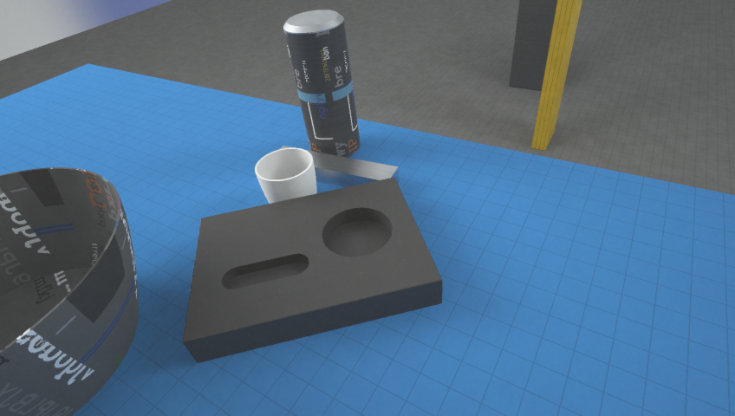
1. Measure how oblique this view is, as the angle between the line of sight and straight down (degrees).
50
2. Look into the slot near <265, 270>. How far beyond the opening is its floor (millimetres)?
9
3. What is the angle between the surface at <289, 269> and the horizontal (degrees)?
1
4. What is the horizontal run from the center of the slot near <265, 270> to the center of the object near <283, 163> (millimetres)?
104
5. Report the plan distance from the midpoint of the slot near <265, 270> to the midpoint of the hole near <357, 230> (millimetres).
71
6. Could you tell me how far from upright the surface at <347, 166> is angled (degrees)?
90
